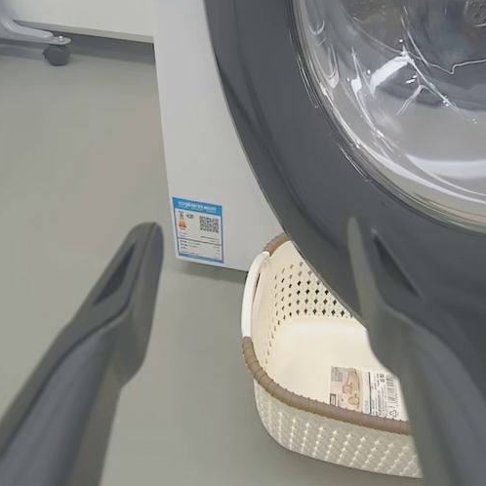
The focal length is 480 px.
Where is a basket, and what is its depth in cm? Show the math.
Position in the image: (323, 433)
Opposite edges: (248, 273), (373, 472)
Apparent span = sqrt((373 - 248)^2 + (472 - 273)^2) = 235 px
Actual span ≈ 20.3 cm
Depth = focal length * actual span / apparent span = 480 * 20.3 / 235 = 41.5 cm
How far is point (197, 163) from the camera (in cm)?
52.7
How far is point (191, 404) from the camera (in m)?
0.473
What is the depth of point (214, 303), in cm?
57.5
